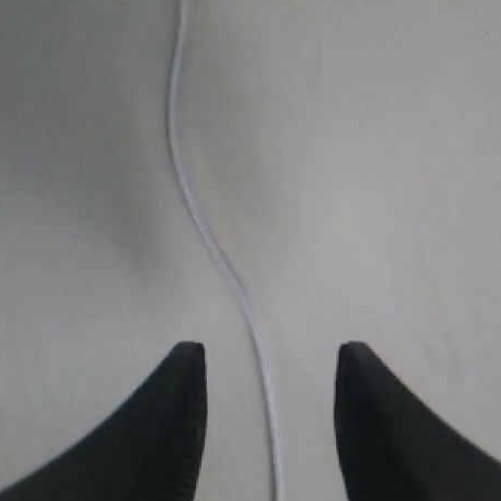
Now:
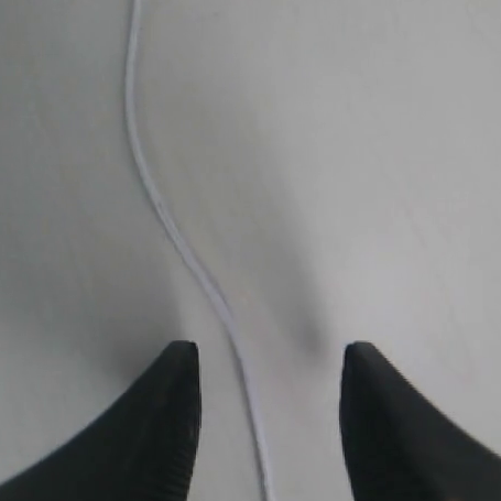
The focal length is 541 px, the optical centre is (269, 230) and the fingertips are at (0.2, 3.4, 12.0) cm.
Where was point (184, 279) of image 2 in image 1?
[212, 274]
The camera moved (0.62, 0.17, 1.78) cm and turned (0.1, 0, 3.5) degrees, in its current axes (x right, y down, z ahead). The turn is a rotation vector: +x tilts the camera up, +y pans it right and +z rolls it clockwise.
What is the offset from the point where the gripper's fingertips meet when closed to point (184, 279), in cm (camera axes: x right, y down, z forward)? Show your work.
Same point in image 1: (212, 274)
Lens distortion: small
Without the rotation = (212, 274) rotated by (-0.1, 0, -3.5) degrees = (215, 278)
Parallax in x = 215 − 184 = 31 px
Pixels from centre = 215 − 269 = -54 px
Depth = (focal length × move right − pixels from centre × move ahead) / parallax = (541 × 0.62 − (-54) × 1.78) / 31 = (335.42 − (-96.12)) / 31 = 431.54 / 31 = 13.9 cm
Right of the camera = (x − centre x) × depth / focal length = (184 − 269) × 13.9 / 541 = -2.2 cm
Down from the camera = (y − centre y) × depth / focal length = (279 − 230) × 13.9 / 541 = 1.3 cm
Offset = (right, down, depth) − fingertips = (-2.2, 1.3, 13.9) − (0.2, 3.4, 12.0) = (-2.4, -2.1, 1.9) cm
Would closing now pinch that exact spot? no
